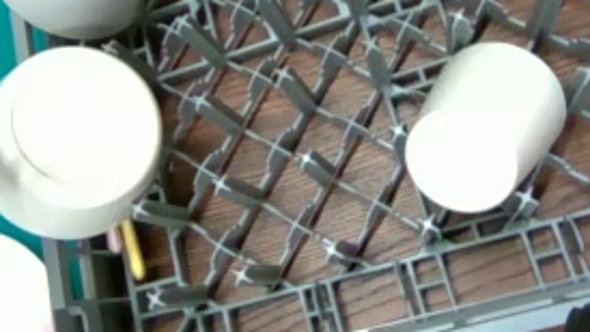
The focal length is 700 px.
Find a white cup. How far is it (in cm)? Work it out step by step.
Location: (489, 119)
Opposite edges: (426, 99), (542, 157)
Apparent size = √((542 - 426)² + (157 - 99)²) = 130 px
True size ≈ 6.5 cm
Depth = focal length · true size / apparent size = 700 · 6.5 / 130 = 35.0 cm
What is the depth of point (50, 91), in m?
0.405
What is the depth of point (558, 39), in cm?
44.2
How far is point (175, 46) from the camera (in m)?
0.524
